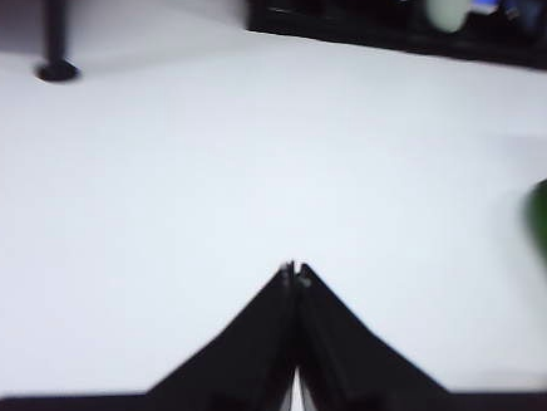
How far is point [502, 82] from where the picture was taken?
Looks like 55.3 centimetres.

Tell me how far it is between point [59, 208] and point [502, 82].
It's about 43.9 centimetres.

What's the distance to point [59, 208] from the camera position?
30.3 centimetres or so.

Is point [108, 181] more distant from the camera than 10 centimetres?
yes

